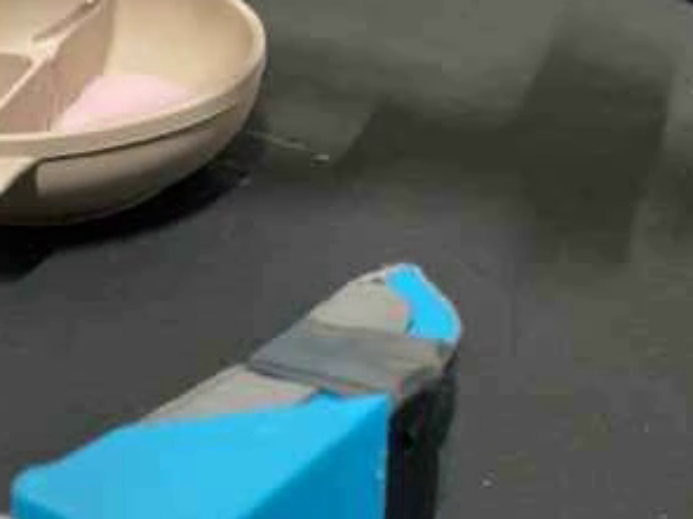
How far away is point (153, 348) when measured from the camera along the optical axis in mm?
320

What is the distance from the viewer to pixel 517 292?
1.138 feet

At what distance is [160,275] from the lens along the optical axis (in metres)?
0.348

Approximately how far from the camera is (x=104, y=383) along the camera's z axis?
0.307 metres

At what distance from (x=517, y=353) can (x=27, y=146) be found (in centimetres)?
16.7

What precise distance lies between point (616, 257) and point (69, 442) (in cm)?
19.4

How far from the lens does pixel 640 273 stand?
1.171 feet

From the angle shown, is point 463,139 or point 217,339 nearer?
point 217,339

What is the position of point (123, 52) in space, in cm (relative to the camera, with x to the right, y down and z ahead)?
(-9.9, -9.2, 44.7)

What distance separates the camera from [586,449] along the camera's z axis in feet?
0.969

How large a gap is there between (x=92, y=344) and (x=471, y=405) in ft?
0.386

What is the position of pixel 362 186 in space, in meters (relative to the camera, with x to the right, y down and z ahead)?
(0.006, -0.028, 0.394)

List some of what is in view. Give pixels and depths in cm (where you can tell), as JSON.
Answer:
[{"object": "pink food", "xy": [120, 102]}, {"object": "spoon", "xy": [81, 8], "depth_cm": 44.5}, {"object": "bowl", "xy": [111, 172], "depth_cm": 33.8}]

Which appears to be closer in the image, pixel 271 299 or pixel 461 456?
pixel 461 456

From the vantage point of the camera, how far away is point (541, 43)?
0.490m

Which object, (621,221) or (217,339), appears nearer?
(217,339)

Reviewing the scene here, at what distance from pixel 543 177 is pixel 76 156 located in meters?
0.180

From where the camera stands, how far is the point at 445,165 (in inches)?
16.01
